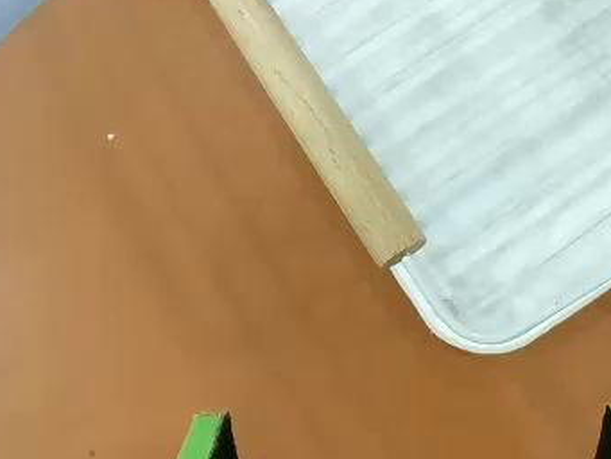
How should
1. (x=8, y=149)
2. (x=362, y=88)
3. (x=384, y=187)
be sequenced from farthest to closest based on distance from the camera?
(x=8, y=149) → (x=362, y=88) → (x=384, y=187)

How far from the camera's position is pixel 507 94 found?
0.294 meters

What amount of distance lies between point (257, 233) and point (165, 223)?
51mm

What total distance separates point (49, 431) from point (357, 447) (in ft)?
0.581

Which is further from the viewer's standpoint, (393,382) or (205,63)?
(205,63)

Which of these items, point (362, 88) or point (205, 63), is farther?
point (205, 63)

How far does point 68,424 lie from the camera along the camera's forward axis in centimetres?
33.6

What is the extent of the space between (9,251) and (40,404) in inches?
3.52

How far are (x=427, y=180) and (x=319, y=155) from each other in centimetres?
13.7

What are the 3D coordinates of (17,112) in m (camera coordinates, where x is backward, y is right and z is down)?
(-0.372, -0.180, -0.072)

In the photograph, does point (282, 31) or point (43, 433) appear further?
point (43, 433)

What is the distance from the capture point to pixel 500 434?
0.277 meters

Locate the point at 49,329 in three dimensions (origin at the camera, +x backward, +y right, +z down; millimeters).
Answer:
(-346, -146, 54)

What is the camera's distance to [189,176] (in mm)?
334

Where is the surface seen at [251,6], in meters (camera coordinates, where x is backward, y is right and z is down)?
(-0.184, -0.017, -0.065)

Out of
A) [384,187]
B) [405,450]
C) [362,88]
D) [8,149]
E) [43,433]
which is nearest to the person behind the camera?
[384,187]

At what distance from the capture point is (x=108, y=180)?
1.138 feet

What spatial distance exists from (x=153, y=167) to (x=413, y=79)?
0.468ft

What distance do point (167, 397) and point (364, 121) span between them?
0.170 metres

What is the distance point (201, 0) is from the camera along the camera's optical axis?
13.65 inches

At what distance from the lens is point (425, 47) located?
30.8cm

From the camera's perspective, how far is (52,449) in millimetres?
337

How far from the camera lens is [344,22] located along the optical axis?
320 millimetres
